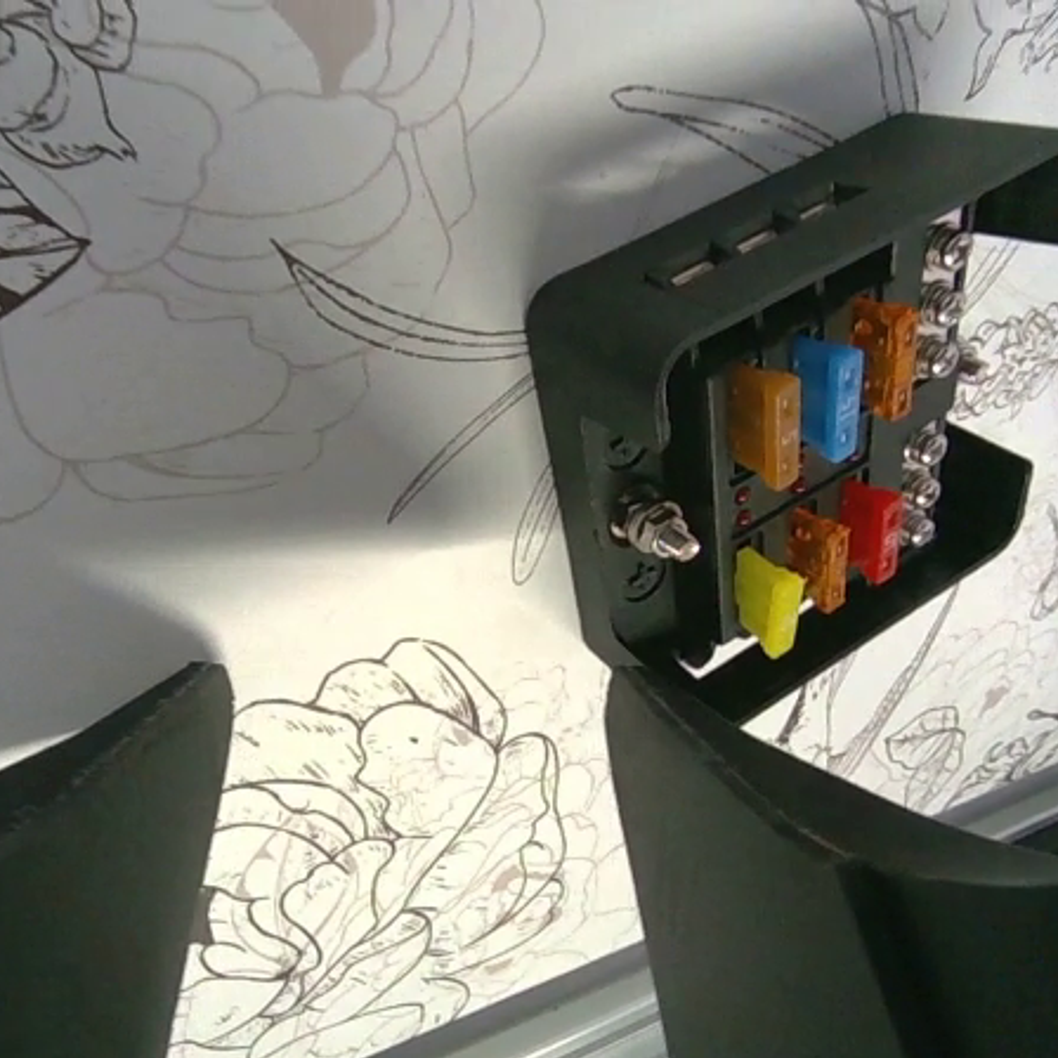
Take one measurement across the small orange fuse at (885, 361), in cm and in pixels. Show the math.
Physical size ≈ 1.8 cm
Edges: (885, 303), (885, 419)
Size in the image = 419 - 303 = 116 px
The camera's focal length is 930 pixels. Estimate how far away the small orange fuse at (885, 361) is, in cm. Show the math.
Depth = focal length × physical size / size in the image = 930 × 1.8 / 116 = 14.4 cm
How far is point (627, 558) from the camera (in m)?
0.167
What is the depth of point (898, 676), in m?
0.271
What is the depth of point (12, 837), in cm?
7.9
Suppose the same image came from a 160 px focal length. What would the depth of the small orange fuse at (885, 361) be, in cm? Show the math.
Depth = focal length × physical size / size in the image = 160 × 1.8 / 116 = 2.5 cm
